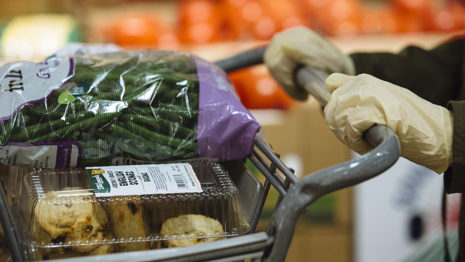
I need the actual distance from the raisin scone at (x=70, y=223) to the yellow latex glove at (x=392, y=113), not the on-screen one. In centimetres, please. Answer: About 34.1 centimetres.
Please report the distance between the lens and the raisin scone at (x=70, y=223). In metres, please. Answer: About 0.598 metres.
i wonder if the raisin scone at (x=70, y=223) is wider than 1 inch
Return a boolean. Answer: True
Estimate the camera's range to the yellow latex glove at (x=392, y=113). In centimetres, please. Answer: About 59.4 centimetres.
